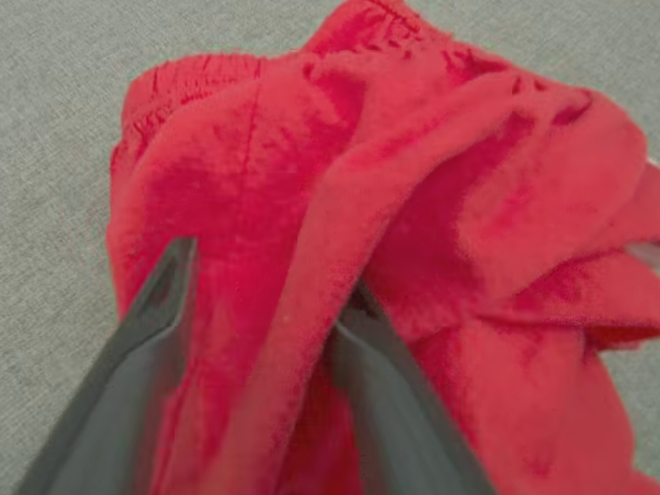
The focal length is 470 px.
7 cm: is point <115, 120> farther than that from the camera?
yep
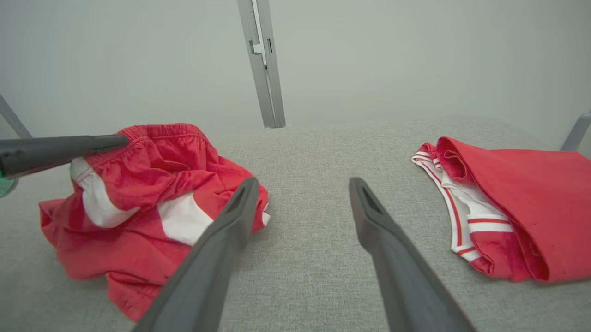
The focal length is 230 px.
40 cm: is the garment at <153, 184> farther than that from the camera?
nope
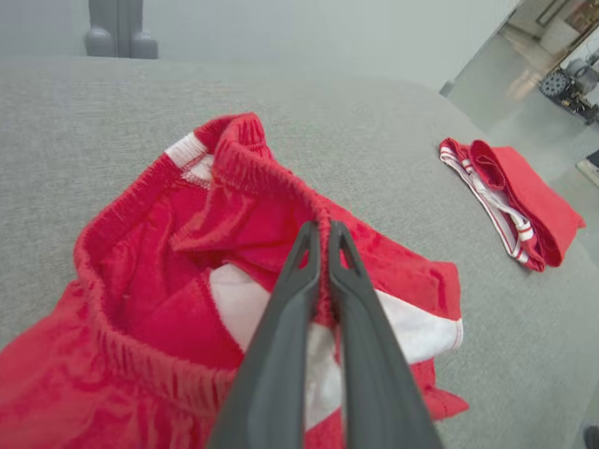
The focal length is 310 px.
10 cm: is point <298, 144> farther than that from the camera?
yep
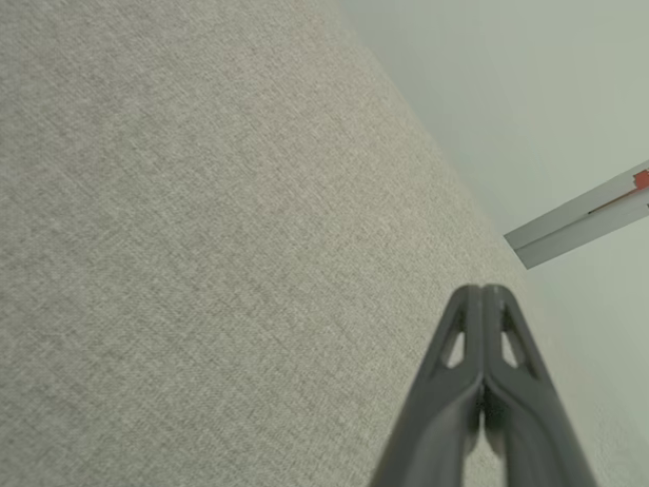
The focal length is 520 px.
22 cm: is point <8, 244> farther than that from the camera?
nope
